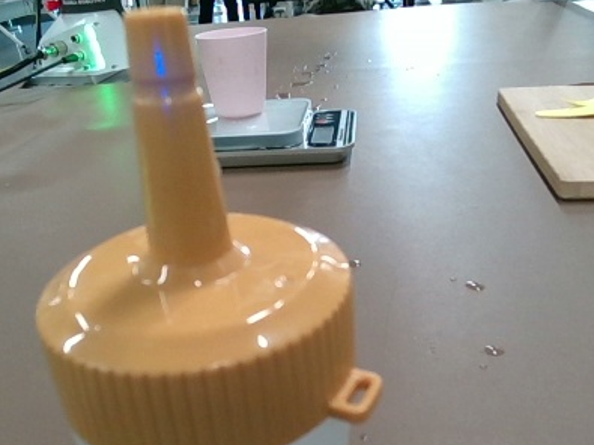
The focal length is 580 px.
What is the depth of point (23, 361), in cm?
35.0
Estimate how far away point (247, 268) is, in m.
0.090
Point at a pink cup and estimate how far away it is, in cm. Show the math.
Position in the image: (230, 51)
Endpoints: (231, 29), (231, 118)
Size in pixels = 118 − 29 = 89 px
Actual size ≈ 8.8 cm
Depth = focal length × actual size ÷ size in pixels = 580 × 8.8 ÷ 89 = 57.3 cm
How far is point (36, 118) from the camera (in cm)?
87.2
